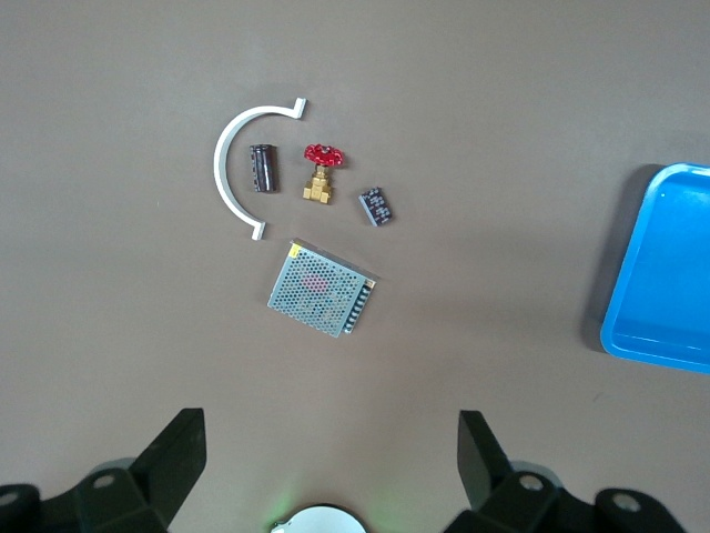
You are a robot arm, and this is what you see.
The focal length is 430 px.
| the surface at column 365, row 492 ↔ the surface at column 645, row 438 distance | 0.440m. |
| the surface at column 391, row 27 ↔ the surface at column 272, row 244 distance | 0.328m. |
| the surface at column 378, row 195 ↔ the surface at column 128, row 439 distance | 0.582m. |
